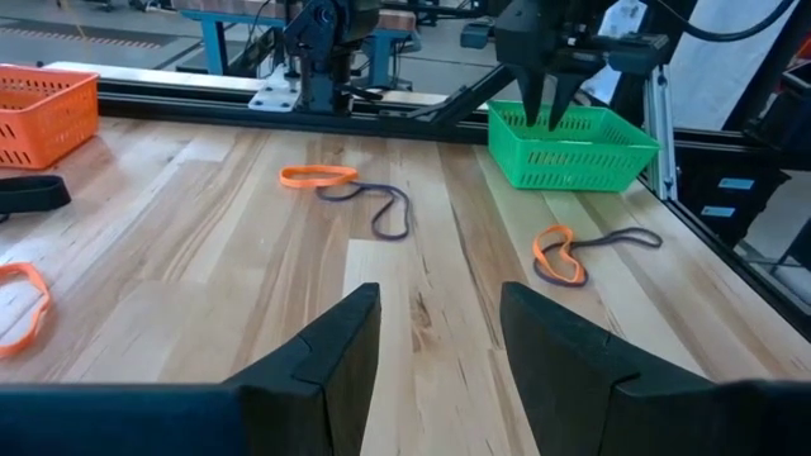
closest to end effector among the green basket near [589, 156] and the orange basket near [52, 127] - The green basket.
